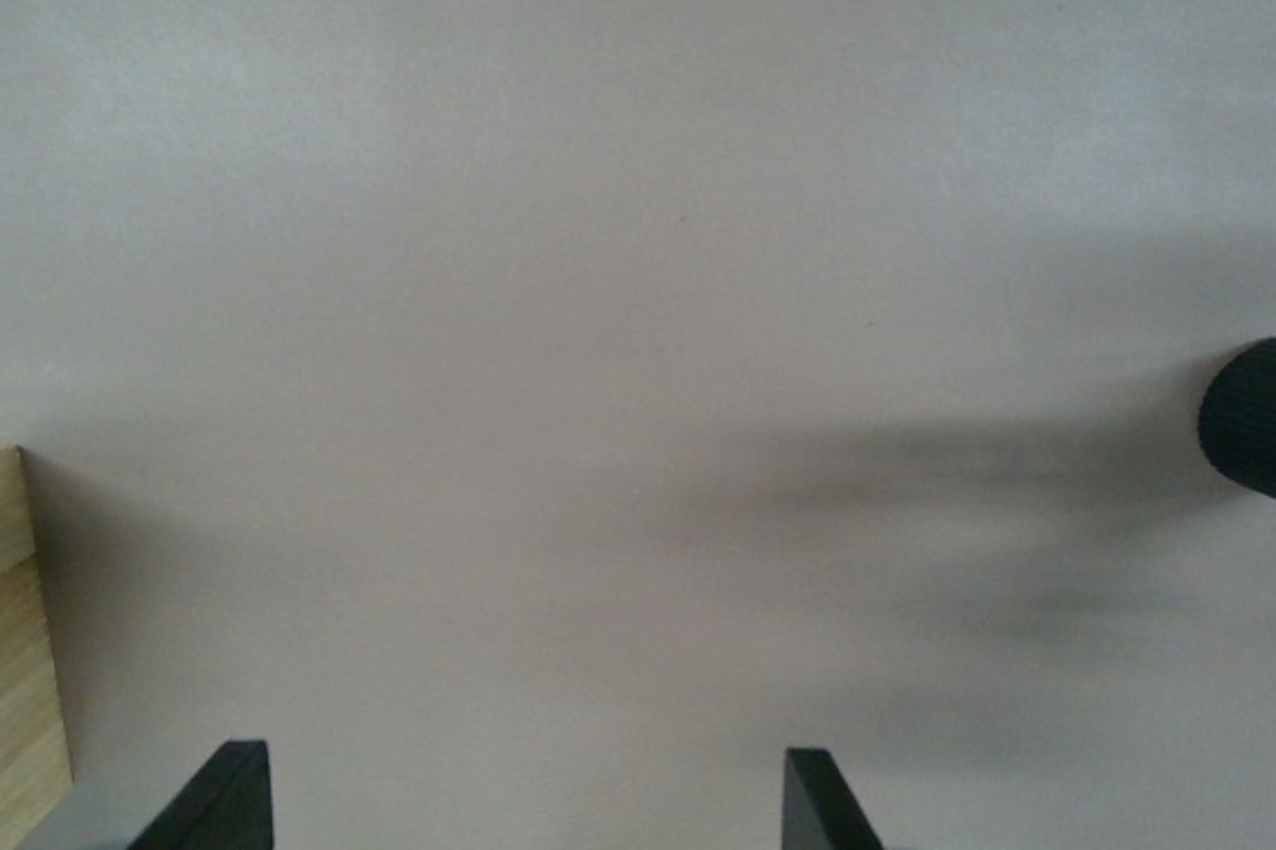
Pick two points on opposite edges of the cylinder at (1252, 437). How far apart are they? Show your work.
Actual size ≈ 8.8 cm
Edges: (1252, 346), (1252, 490)
Size in pixels = 490 - 346 = 144 px
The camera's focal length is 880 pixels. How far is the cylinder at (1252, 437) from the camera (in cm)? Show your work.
Distance from the camera = focal length · actual size / size in pixels = 880 · 8.8 / 144 = 53.8 cm
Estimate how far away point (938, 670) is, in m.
0.60
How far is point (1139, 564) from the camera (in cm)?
57.2
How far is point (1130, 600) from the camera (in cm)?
57.8
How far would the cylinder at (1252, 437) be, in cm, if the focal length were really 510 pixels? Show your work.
Distance from the camera = focal length · actual size / size in pixels = 510 · 8.8 / 144 = 31.2 cm
